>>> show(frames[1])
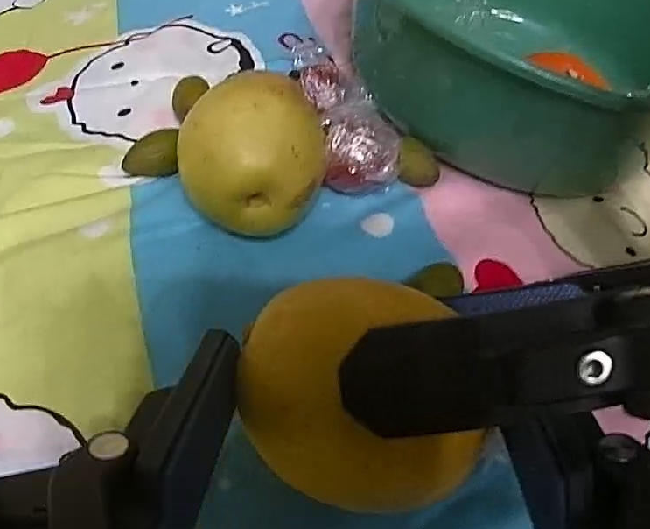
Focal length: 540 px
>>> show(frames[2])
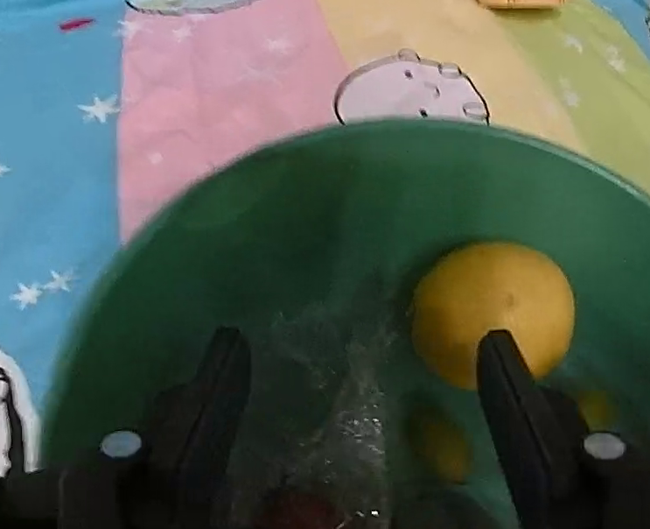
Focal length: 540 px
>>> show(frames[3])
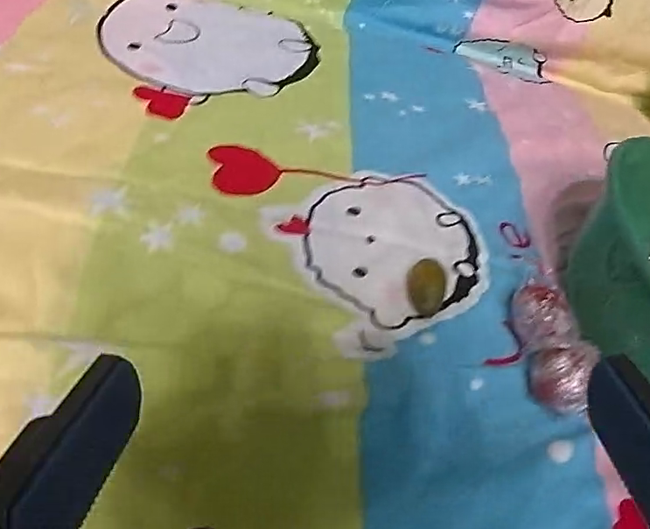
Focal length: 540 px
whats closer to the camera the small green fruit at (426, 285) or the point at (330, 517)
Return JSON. {"estimate": "point at (330, 517)"}
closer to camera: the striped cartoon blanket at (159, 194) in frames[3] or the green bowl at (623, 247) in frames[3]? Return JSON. {"estimate": "green bowl"}
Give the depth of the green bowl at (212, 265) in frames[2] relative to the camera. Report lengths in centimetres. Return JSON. {"estimate_cm": 15.2}
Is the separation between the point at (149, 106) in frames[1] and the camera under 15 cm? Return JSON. {"estimate": false}
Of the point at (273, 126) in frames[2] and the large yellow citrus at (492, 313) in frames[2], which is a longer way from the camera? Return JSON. {"estimate": "point at (273, 126) in frames[2]"}
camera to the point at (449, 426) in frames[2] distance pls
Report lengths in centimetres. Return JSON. {"estimate_cm": 18.4}
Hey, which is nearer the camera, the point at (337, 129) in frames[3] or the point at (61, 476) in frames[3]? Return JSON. {"estimate": "point at (61, 476) in frames[3]"}
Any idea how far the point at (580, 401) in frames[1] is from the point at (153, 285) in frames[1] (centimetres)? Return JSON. {"estimate_cm": 15.0}
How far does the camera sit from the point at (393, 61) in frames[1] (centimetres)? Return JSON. {"estimate_cm": 21.7}
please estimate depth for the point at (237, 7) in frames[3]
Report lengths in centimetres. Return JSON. {"estimate_cm": 40.9}
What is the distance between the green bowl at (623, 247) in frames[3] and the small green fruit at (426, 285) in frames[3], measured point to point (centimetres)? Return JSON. {"estimate_cm": 9.9}
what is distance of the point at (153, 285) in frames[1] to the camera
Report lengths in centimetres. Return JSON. {"estimate_cm": 18.3}
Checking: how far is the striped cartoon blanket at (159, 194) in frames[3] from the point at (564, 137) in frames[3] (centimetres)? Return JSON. {"estimate_cm": 32.6}
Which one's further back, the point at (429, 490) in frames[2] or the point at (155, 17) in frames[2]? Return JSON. {"estimate": "point at (155, 17) in frames[2]"}
